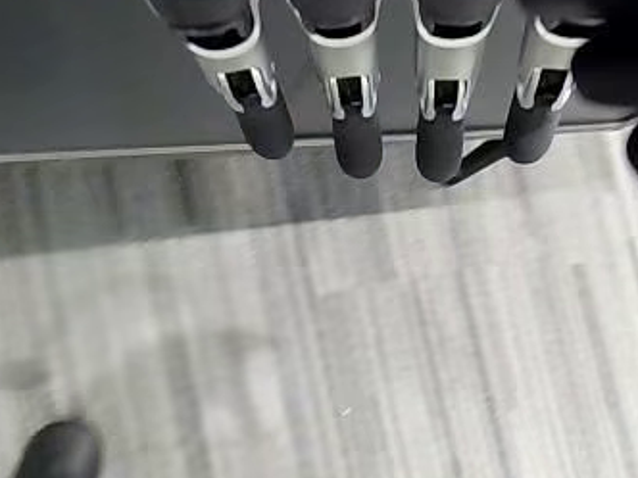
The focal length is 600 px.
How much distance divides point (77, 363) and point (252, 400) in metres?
0.171

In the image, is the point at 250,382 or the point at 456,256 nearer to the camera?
the point at 250,382

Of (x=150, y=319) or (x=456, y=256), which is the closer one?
(x=150, y=319)

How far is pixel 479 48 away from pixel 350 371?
0.582 meters

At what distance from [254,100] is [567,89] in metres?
0.080

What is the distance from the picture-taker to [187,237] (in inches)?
26.46

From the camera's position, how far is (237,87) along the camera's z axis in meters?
0.154

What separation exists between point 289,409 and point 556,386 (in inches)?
14.77

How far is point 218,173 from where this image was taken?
698 millimetres

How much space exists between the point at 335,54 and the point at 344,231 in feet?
1.942

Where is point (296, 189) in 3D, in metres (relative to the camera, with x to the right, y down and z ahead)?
(-0.024, -0.058, 0.723)

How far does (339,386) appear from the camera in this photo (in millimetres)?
685

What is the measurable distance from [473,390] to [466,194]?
261mm

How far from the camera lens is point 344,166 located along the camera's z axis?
197 mm

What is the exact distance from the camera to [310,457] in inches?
25.96

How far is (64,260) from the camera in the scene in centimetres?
63.2

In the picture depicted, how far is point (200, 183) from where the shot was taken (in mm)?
690

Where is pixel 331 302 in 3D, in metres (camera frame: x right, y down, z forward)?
(0.016, 0.075, 0.705)

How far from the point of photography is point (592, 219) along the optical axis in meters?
0.865

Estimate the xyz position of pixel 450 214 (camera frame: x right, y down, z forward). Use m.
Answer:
(0.175, -0.033, 0.784)
